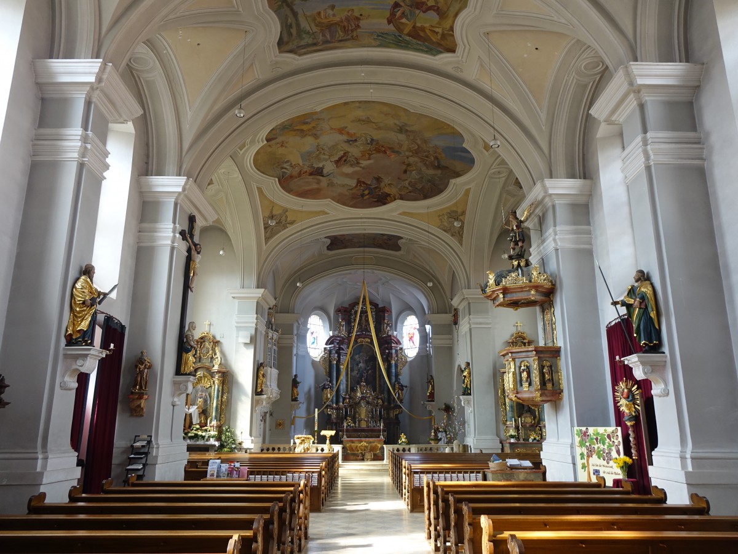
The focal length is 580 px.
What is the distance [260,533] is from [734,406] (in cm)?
438

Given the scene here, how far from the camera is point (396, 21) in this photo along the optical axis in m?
8.90

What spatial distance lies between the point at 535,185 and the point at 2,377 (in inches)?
305

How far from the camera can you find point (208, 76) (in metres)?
8.87

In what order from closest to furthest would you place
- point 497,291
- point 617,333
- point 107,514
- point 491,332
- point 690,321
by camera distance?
point 107,514 < point 690,321 < point 617,333 < point 497,291 < point 491,332

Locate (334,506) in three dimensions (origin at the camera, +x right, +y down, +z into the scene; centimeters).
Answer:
(-56, 368, 925)

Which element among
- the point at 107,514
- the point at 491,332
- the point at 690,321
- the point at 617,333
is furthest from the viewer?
the point at 491,332

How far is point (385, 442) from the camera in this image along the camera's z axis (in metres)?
24.8

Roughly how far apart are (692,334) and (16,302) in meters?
6.35

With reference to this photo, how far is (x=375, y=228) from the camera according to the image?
16938 mm

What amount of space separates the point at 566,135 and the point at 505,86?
1.24 metres

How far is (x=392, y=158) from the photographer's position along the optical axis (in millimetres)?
13625

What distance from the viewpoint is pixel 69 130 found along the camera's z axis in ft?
19.3

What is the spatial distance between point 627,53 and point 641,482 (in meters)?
4.96

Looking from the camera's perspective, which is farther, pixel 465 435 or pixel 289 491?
pixel 465 435

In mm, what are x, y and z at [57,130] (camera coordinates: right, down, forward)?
(-3177, -1496, 5895)

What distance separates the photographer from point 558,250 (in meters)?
8.87

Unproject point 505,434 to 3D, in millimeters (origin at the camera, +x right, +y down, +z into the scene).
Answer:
(3346, 3843, 14133)

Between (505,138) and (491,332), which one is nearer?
(505,138)

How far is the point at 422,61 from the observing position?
974cm

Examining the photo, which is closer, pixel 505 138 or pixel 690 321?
pixel 690 321

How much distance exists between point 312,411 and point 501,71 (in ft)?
65.5

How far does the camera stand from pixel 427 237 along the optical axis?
16.4 metres
